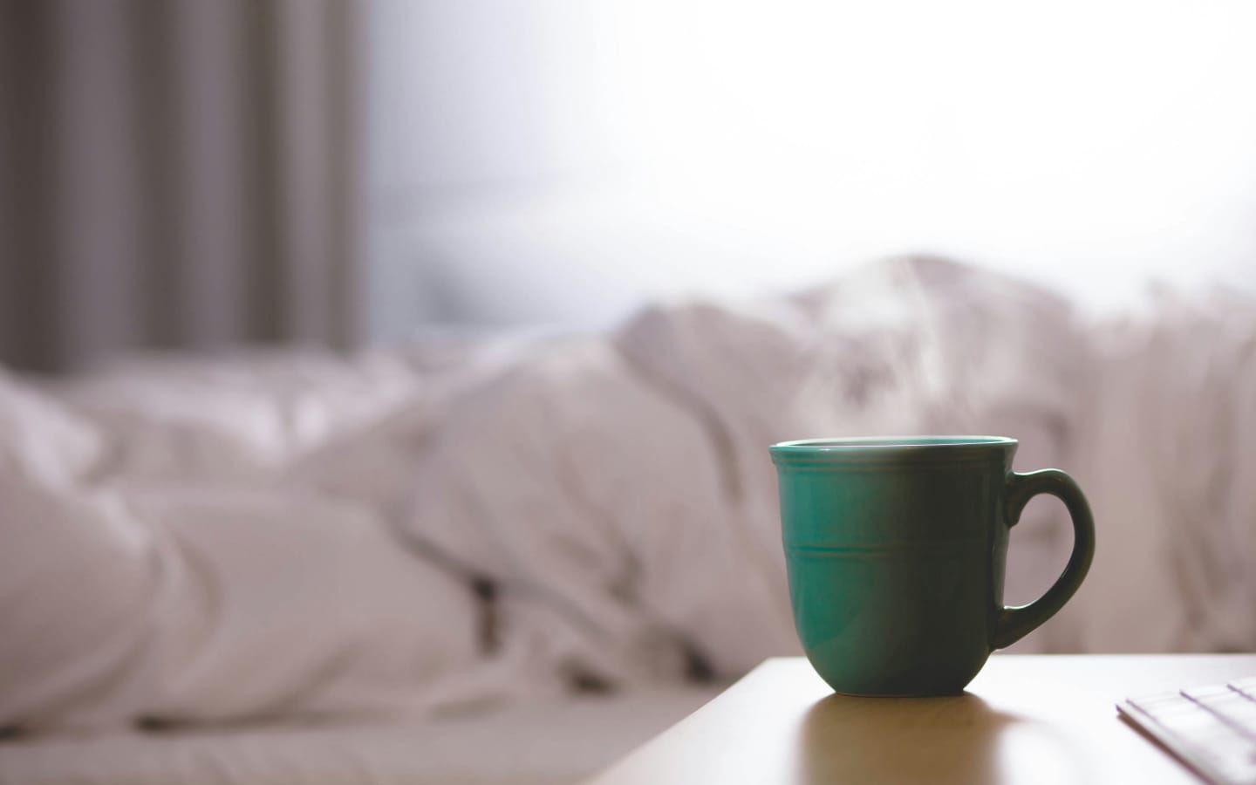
1. Tell me if the green ceramic mug would slide into a 6.4 centimeters opening without touching the sides.
No.
2. How wide should I open the fingers to get around the mug handle (cm)?
In reality, the mug handle is 3.5 centimeters wide.
3. How far is the green ceramic mug from where the picture was taken (cm)?
Seen from the camera, the green ceramic mug lies at a depth of 66.6 centimeters.
4. The mug handle @ 1076,562 to the green ceramic mug @ 912,556, how far (cm)?
The vector from the mug handle @ 1076,562 to the green ceramic mug @ 912,556 has a length of 7.0 centimeters.
